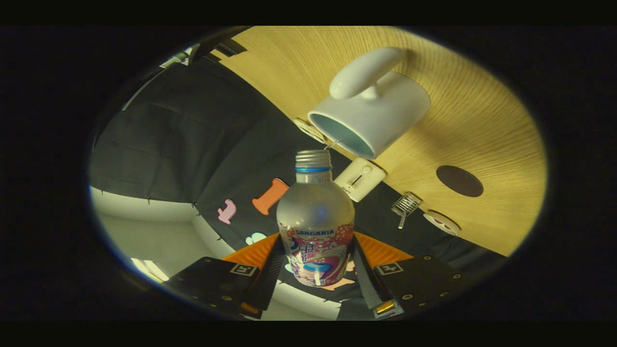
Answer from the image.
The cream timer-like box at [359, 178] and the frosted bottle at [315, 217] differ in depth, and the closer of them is the frosted bottle.
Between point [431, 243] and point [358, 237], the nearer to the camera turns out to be point [358, 237].
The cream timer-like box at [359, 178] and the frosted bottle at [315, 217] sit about 41.9 centimetres from each other.
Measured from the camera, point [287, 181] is 91.6 centimetres away.
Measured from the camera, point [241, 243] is 102.1 centimetres away.
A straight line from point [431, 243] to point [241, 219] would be 129.9 centimetres long.
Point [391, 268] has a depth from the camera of 6.5 centimetres.
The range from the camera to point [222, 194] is 102.7 centimetres.
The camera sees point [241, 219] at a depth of 100.7 centimetres.
